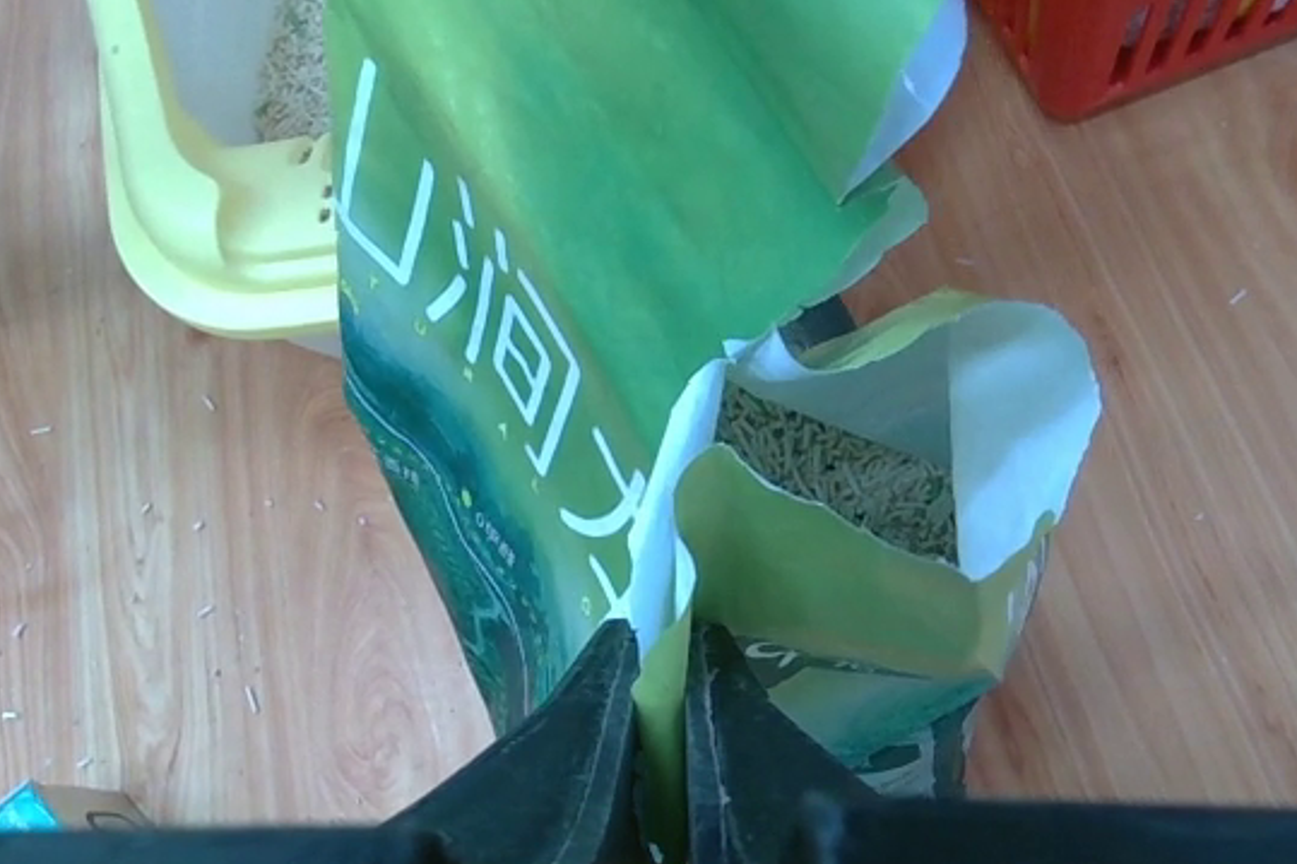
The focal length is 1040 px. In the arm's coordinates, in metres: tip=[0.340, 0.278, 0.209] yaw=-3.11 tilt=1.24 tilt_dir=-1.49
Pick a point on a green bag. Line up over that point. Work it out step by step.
Green bag: pixel (622, 119)
Where the gripper would land: (654, 649)
Error right in the picture ≈ -0.001 m
Error up in the picture ≈ 0.070 m
Picture right, in the arm's axes = (cos(yaw), sin(yaw)) = (cos(-3.11), sin(-3.11)) = (-1.000, -0.032)
Picture up, in the arm's axes = (-sin(yaw), cos(yaw)) = (0.032, -1.000)
Move = error right * picture right + error up * picture up = -0.001 * (-1.000, -0.032) + 0.070 * (0.032, -1.000) = (0.003, -0.070) m
Goal = tip + move = (0.340, 0.278) + (0.003, -0.070) = (0.343, 0.208) m
Length of the move = sqrt(0.003^2 + (-0.070)^2) = 0.070 m
Lined up already (within 0.02 m)? 0.070 >= 0.02, so no
